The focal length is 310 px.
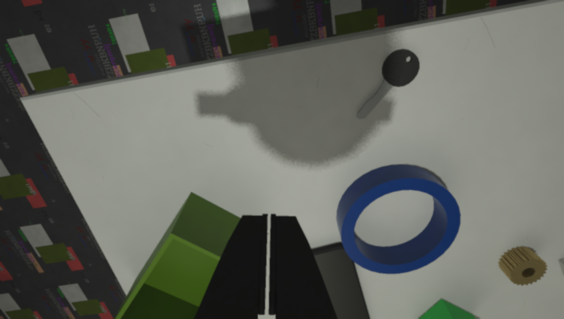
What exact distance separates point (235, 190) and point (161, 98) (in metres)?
0.09

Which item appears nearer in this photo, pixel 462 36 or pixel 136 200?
pixel 462 36

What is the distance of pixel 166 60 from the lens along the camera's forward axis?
2.777 feet

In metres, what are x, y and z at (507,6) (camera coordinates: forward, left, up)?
(0.215, -0.157, 0.106)

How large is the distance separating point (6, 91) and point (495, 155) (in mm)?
1158

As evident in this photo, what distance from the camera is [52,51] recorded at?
834 mm

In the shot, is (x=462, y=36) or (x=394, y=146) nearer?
(x=462, y=36)

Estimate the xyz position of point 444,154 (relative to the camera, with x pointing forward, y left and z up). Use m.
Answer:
(0.253, -0.133, 0.004)

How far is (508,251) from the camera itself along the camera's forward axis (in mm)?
295

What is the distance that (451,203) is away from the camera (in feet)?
0.80

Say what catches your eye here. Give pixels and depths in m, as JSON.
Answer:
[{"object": "bin", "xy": [181, 263], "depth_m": 0.295}, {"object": "phone", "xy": [341, 282], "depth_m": 0.300}, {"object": "gear", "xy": [522, 266], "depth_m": 0.282}, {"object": "key", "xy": [392, 77], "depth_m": 0.223}]

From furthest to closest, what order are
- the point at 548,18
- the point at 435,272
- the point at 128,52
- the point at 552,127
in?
the point at 128,52
the point at 435,272
the point at 552,127
the point at 548,18

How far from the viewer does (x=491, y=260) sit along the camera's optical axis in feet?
0.99

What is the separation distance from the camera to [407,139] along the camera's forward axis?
0.810ft

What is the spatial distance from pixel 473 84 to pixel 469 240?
149 mm

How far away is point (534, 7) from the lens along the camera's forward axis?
20.7 centimetres

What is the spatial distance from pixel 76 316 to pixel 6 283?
0.941ft

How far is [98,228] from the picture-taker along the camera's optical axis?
281mm
